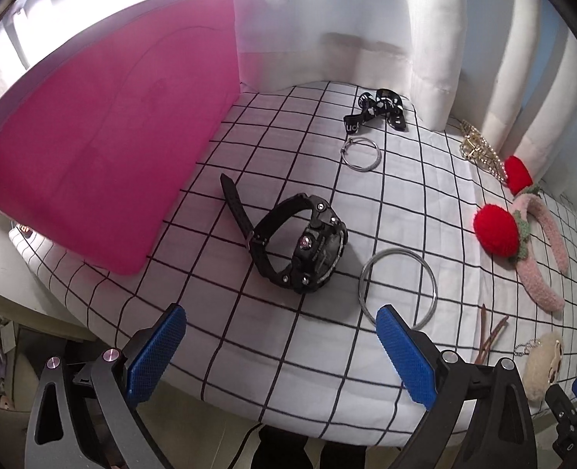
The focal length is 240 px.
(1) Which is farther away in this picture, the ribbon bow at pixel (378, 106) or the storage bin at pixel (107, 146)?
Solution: The ribbon bow sits farther back.
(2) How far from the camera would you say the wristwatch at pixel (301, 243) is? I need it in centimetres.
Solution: Close to 13.7 cm.
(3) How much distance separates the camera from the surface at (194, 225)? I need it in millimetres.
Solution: I'd estimate 205 mm.
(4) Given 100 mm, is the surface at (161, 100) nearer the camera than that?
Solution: No.
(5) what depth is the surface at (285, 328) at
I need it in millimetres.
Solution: Estimated at 162 mm.
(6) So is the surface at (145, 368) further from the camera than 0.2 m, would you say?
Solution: No.
